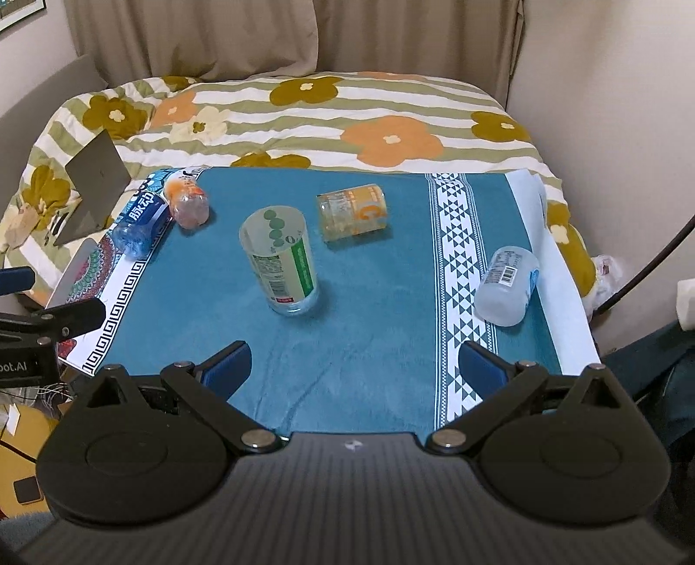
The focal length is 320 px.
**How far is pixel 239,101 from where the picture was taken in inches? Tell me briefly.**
Looks like 41.4 inches.

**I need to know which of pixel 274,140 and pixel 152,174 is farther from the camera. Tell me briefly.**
It's pixel 274,140.

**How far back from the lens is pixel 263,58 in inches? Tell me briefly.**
Somewhere near 47.7 inches.

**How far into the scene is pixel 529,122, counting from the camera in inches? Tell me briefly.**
About 42.5 inches from the camera.

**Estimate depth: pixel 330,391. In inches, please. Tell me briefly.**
The depth is 11.7 inches.

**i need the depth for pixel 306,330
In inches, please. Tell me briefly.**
13.3 inches or so.

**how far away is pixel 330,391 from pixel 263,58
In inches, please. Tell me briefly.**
Just about 57.9 inches.

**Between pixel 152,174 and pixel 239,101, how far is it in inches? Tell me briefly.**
Approximately 27.5 inches.

